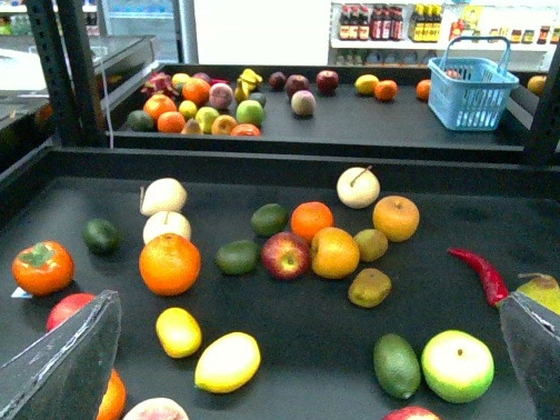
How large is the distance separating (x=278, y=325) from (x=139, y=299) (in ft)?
0.764

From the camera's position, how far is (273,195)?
104.6 centimetres

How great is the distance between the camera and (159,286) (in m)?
0.696

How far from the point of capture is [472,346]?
57.6 cm

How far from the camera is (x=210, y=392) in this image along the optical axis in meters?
0.573

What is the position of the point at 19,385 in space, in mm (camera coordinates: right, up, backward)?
(-41, -28, -68)

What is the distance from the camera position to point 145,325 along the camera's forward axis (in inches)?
26.47

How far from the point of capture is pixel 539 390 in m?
0.092

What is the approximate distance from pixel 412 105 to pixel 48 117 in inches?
50.48

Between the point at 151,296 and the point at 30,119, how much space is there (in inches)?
27.72

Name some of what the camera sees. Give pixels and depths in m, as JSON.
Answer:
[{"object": "lemon", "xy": [227, 362], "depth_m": 0.552}, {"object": "shelf", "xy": [306, 327], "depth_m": 0.675}]

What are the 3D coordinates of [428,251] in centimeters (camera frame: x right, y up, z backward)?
(28.4, -8.0, -85.3)

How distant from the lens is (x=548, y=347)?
0.086m

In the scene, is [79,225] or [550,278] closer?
[550,278]

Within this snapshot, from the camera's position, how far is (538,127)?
3.439 ft

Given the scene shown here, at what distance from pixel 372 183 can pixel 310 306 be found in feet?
1.256

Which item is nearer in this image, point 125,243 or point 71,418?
point 71,418

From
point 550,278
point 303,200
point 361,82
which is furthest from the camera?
point 361,82
